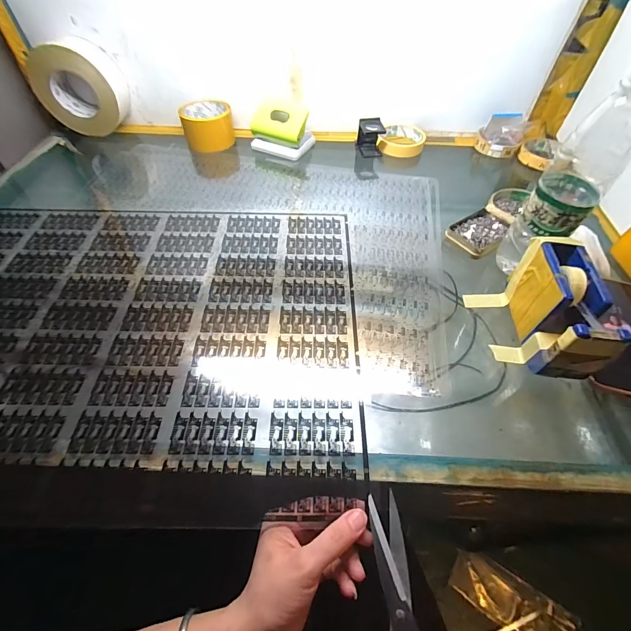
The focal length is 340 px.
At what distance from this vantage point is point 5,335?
0.373 m

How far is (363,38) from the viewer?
72.3 centimetres

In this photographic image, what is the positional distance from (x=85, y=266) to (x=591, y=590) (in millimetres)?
1328

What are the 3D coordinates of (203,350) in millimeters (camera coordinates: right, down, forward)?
(-120, 38, 361)

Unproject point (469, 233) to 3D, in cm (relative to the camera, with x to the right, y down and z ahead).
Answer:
(21.7, -11.5, 47.3)

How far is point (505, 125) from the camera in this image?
2.036 feet

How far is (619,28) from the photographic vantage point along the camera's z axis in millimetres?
518

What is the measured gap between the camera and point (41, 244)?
0.464m

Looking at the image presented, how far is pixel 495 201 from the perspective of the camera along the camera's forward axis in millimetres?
522

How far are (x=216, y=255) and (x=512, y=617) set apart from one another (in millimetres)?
1099

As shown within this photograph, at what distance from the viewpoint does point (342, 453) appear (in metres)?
0.295

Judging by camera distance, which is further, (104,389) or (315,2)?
(315,2)

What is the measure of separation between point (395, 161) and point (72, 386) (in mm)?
623

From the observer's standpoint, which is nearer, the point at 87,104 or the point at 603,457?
the point at 603,457

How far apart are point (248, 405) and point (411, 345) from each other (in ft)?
0.601

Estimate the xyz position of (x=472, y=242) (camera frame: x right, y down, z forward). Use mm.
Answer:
(217, -101, 464)

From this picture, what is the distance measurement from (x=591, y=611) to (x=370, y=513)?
3.451 feet

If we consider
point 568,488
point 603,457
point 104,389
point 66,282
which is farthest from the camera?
point 603,457

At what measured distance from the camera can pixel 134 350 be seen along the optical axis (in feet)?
1.176

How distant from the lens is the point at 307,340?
1.209 feet

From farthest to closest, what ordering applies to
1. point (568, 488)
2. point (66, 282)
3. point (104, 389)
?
point (66, 282)
point (104, 389)
point (568, 488)

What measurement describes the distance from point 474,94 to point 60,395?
87.3 cm

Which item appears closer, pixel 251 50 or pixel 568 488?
pixel 568 488
